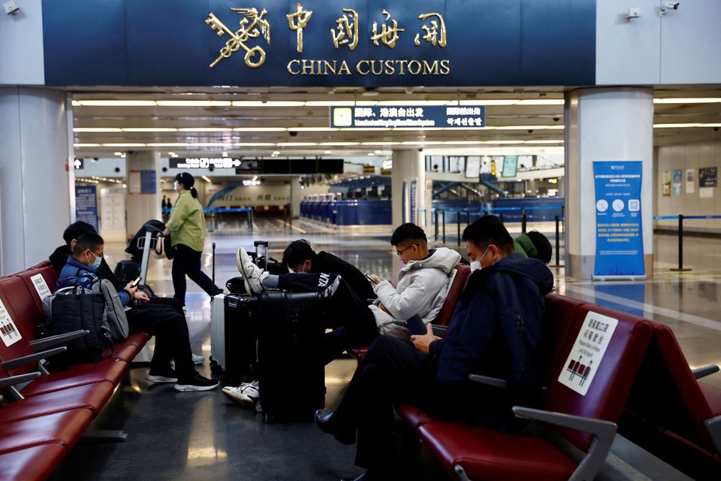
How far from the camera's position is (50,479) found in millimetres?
3535

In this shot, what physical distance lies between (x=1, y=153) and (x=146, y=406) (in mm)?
6815

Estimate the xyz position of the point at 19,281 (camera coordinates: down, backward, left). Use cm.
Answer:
(25, -441, 211)

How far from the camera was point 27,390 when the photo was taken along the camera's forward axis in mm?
3795

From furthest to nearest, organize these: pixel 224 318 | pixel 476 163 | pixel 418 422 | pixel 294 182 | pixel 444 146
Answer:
pixel 294 182 → pixel 476 163 → pixel 444 146 → pixel 224 318 → pixel 418 422

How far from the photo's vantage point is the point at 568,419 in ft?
8.58

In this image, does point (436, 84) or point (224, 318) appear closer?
point (224, 318)

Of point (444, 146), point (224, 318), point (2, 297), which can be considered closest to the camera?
point (2, 297)

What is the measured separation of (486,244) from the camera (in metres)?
3.22

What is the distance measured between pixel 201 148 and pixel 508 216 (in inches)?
606

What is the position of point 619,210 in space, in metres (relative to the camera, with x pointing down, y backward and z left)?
(-0.49, -11.42, -4.15)

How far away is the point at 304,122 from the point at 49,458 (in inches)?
597

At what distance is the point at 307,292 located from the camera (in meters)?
4.36

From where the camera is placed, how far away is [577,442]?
9.12ft

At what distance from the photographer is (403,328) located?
14.6 feet

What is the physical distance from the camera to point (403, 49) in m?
10.9

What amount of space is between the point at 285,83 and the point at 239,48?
821 mm

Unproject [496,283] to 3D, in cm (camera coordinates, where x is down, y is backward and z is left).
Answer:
(18, -295, -56)

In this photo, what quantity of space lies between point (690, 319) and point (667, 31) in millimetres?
5143

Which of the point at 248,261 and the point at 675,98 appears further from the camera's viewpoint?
the point at 675,98

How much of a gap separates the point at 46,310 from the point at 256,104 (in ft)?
32.2

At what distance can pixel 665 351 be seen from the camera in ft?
8.70

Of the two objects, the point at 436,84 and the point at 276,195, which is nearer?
the point at 436,84
